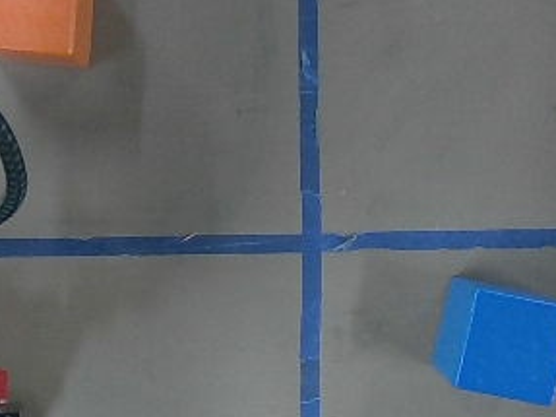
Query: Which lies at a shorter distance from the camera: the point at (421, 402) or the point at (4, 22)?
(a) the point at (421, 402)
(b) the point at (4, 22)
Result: b
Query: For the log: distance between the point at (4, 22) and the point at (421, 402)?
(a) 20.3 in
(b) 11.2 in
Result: b
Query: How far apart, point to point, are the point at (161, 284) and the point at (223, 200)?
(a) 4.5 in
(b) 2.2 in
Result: b
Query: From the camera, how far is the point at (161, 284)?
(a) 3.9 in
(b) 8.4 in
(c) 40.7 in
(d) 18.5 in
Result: d
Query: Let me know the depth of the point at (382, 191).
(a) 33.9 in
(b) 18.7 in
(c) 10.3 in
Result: b
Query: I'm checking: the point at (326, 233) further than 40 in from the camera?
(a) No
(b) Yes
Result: a
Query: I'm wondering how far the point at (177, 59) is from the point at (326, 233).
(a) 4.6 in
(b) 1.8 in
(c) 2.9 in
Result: a
